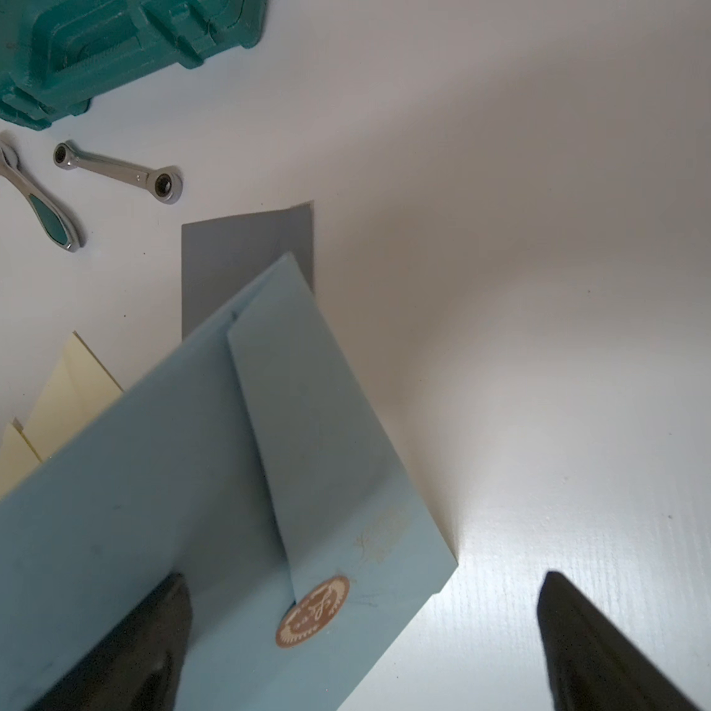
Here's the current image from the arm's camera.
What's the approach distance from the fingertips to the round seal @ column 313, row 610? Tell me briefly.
The round seal @ column 313, row 610: 3.6 centimeters.
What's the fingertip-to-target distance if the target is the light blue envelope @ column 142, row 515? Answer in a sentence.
I estimate 5.1 centimeters.
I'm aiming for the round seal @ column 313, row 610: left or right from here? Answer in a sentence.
Pretty sure it's left.
